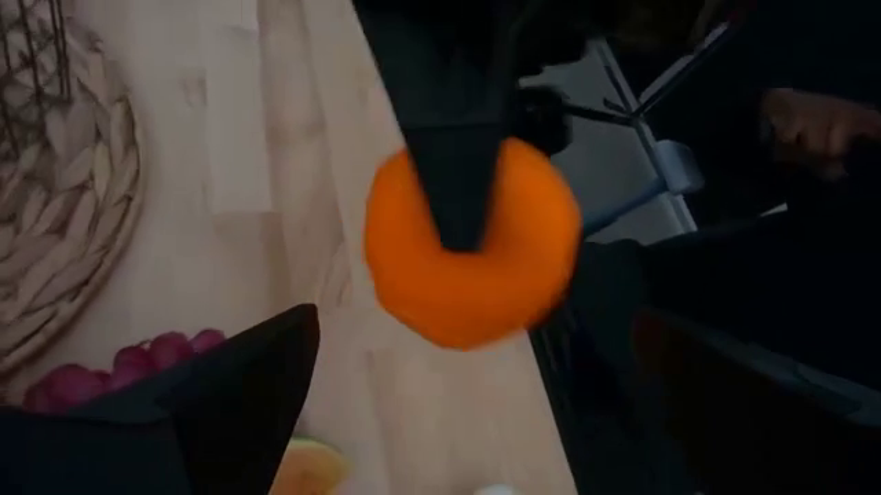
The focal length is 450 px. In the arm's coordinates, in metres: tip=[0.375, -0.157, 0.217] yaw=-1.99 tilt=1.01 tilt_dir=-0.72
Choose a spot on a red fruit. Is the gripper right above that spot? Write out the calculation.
Red fruit: pixel (170, 345)
Spot straight below the gripper: (318, 456)
Offset right in the image ≈ -0.090 m
Offset up in the image ≈ 0.044 m
Image right, in the arm's axes = (cos(yaw), sin(yaw)) = (cos(-1.99), sin(-1.99)) = (-0.407, -0.913)
Image up, in the arm's axes = (-sin(yaw), cos(yaw)) = (0.913, -0.407)
Move = offset right * image right + offset up * image up = -0.090 * (-0.407, -0.913) + 0.044 * (0.913, -0.407) = (0.077, 0.064) m
Target = tip + move = (0.375, -0.157) + (0.077, 0.064) = (0.452, -0.093) m
Distance to move = sqrt(0.077^2 + 0.064^2) = 0.100 m
Lined up (within 0.02 m)? 0.100 >= 0.02, so no
